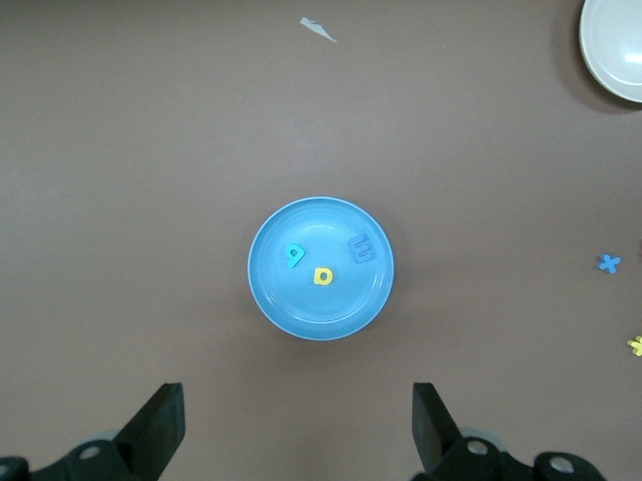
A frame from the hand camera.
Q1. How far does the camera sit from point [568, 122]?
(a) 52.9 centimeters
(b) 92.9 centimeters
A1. (a)

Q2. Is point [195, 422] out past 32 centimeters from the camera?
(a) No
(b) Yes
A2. (b)

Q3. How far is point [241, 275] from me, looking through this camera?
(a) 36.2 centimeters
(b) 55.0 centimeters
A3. (b)

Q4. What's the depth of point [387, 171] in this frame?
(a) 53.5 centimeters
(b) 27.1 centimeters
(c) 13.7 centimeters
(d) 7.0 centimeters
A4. (a)

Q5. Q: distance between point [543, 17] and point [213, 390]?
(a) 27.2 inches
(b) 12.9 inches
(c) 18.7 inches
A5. (a)

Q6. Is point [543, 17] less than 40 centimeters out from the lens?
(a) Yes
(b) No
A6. (b)

